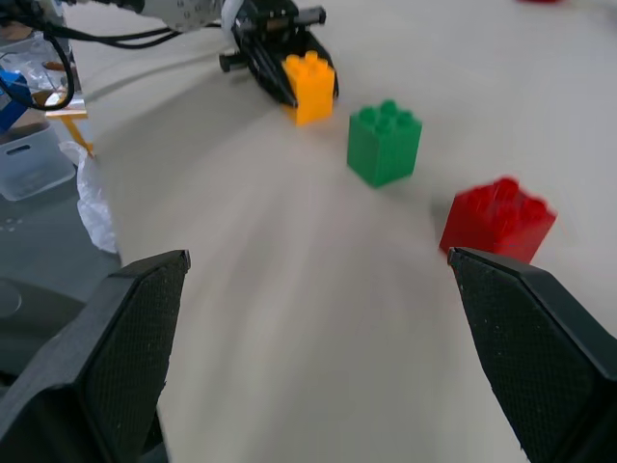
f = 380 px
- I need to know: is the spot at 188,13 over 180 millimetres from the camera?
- yes
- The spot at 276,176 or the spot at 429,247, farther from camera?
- The spot at 276,176 is further.
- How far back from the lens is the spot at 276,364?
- Estimated at 166 millimetres.
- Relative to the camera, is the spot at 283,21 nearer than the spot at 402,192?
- no
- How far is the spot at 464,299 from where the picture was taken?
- Looks like 97 millimetres.
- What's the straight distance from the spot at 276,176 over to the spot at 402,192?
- The distance is about 82 millimetres.
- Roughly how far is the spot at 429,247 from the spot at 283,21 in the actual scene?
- Looks like 227 millimetres.
